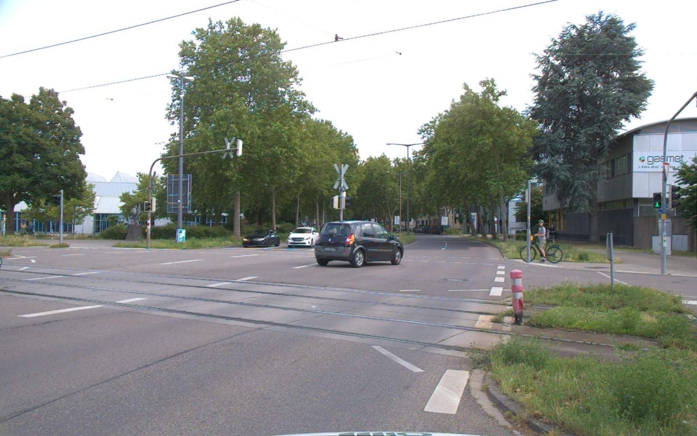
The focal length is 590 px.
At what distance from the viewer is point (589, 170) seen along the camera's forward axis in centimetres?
4667

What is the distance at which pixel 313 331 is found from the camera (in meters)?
8.41

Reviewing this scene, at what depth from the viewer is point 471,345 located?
25.0 feet

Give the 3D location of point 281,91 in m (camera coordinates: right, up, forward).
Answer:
(-6.34, 10.26, 51.20)

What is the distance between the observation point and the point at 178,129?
167 ft

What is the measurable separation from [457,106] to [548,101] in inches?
291

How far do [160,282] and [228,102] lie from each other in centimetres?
3164

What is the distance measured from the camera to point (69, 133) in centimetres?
5401

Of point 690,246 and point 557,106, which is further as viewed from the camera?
point 557,106

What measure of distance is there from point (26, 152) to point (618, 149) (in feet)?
164

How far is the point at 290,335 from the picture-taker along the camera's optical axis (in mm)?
7980

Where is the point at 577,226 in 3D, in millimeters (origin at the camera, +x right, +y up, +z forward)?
(25232, -1320, 66227)

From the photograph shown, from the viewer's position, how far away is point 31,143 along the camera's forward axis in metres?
49.0

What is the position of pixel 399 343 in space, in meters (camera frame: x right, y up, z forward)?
(0.60, -1.60, 7.67)

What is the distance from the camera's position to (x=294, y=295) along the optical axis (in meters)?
12.8

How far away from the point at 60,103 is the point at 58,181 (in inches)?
292

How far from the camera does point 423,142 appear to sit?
2893 inches

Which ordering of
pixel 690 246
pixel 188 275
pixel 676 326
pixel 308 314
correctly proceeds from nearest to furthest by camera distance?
pixel 676 326
pixel 308 314
pixel 188 275
pixel 690 246

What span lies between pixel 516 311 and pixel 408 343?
128 inches

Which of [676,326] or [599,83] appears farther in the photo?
[599,83]

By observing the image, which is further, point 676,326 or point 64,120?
point 64,120

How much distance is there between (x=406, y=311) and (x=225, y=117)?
36.9 m

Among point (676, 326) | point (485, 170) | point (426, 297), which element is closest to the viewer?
point (676, 326)
